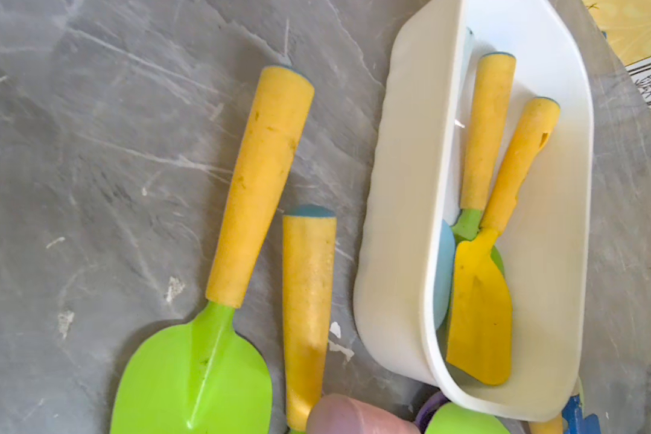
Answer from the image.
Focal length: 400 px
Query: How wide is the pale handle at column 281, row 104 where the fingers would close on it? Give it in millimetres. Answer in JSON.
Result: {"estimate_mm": 22}
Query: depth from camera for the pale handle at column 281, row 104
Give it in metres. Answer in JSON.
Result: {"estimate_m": 0.172}
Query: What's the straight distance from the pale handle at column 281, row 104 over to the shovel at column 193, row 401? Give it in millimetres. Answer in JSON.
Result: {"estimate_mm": 128}
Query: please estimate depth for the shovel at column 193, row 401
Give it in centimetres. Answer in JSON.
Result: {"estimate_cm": 18.2}
